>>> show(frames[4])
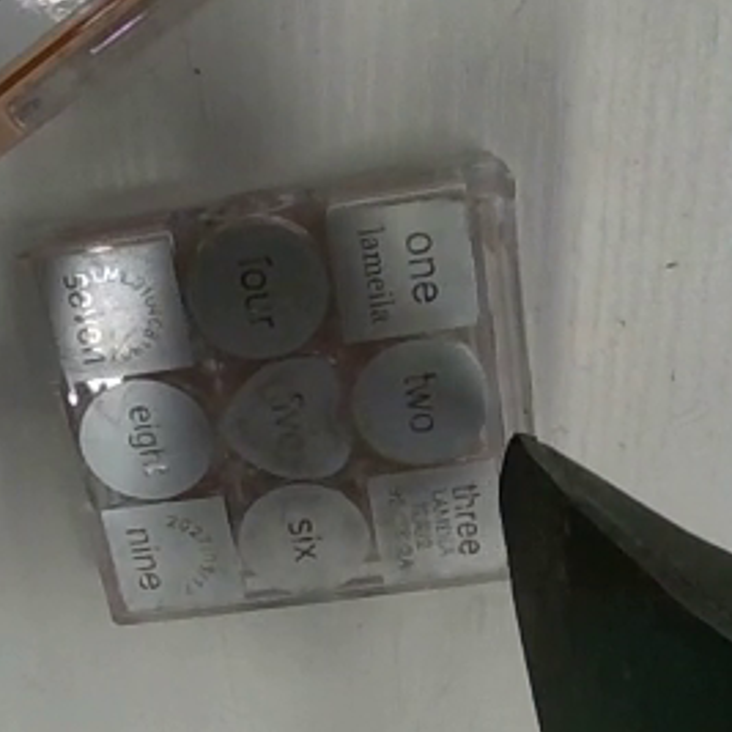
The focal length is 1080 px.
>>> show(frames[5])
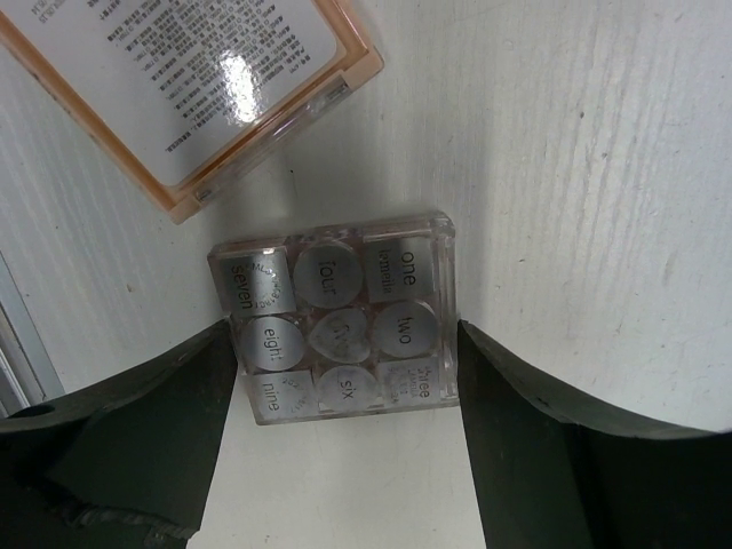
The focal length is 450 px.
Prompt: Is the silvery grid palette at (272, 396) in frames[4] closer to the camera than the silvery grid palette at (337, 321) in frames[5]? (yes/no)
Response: no

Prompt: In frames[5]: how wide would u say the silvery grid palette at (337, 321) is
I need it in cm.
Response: 6.9

